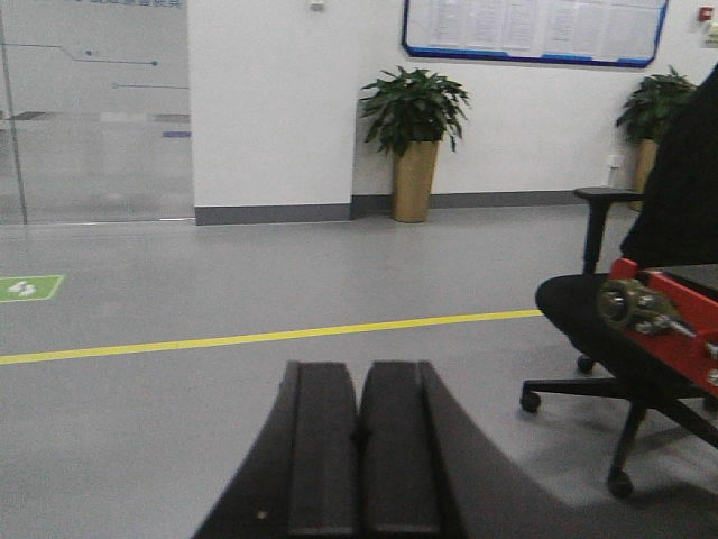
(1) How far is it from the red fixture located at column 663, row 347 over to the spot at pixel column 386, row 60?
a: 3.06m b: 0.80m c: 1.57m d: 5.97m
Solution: a
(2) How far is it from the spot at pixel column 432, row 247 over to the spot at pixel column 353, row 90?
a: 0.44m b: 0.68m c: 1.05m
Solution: c
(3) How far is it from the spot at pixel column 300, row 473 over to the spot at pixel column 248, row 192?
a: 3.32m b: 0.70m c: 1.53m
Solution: a
